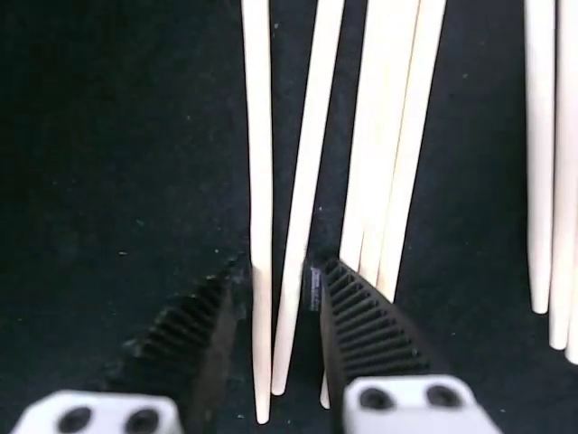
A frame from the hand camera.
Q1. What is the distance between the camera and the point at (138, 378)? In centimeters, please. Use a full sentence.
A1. Relative to the camera, the point at (138, 378) sits at a depth of 8.2 cm.

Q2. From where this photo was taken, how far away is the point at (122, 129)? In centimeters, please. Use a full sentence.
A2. In this image, the depth of the point at (122, 129) is roughly 10.3 cm.

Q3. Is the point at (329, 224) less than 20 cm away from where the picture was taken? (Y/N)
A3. Y

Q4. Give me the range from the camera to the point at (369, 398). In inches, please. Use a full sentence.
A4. The estimated depth of the point at (369, 398) from the camera is 3.0 in.

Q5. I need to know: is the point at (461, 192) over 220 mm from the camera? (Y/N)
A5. N

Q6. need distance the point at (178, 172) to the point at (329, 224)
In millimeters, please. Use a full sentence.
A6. The point at (329, 224) lies at a distance from the point at (178, 172) of about 43 mm.

